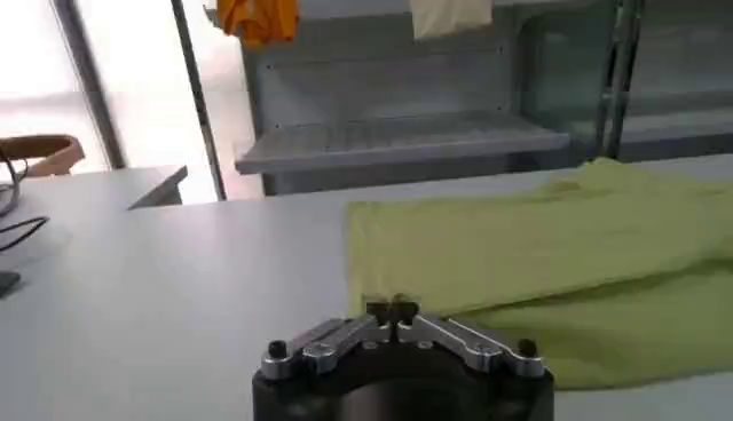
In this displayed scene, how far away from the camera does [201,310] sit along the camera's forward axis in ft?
1.020

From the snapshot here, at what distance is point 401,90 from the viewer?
1.298 metres

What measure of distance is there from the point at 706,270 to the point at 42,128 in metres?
2.101

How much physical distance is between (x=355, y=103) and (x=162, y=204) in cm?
80.5

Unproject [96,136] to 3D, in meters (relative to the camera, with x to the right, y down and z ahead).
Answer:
(-1.141, -0.331, 1.578)

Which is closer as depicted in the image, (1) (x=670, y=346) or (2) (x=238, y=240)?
(1) (x=670, y=346)

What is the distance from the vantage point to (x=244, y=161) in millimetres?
995

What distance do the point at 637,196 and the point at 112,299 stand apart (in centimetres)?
57.5

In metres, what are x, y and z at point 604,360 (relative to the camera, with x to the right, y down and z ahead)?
(0.146, 0.090, 0.231)

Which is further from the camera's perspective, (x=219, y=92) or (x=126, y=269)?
(x=219, y=92)

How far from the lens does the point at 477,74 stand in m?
1.292

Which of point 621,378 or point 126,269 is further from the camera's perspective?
point 126,269

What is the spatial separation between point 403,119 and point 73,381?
1.196m

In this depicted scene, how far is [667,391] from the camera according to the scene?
210 millimetres

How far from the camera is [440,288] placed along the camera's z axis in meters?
0.313

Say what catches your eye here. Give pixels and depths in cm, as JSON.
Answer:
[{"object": "shirt", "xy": [550, 247], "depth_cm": 36.1}]

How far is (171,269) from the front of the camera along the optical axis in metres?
0.375

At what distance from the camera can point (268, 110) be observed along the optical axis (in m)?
1.295
